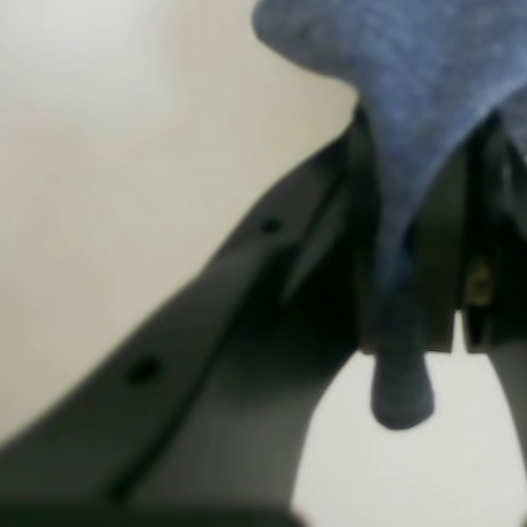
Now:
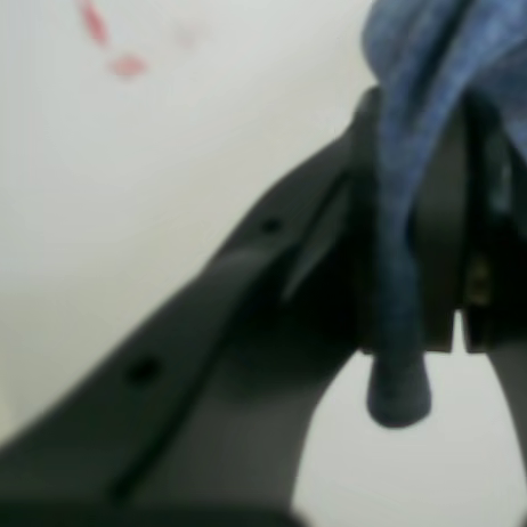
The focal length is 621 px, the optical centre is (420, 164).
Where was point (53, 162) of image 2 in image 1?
out of view
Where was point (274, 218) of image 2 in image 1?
on the gripper
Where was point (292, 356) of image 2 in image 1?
on the gripper
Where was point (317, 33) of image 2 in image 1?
out of view
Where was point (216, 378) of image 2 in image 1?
on the gripper
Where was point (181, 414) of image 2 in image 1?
on the gripper
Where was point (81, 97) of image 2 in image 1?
out of view
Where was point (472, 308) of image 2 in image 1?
on the gripper
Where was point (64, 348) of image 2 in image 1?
out of view
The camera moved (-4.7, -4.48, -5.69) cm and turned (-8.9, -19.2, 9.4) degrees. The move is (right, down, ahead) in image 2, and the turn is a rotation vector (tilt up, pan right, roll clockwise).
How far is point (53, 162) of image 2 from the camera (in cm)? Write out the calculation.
In image 1: out of view, so can't triangulate
Depth by eye: about 36.6 cm
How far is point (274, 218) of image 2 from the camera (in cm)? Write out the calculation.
In image 1: it moves with the camera, so can't triangulate
Depth by eye: about 8.9 cm
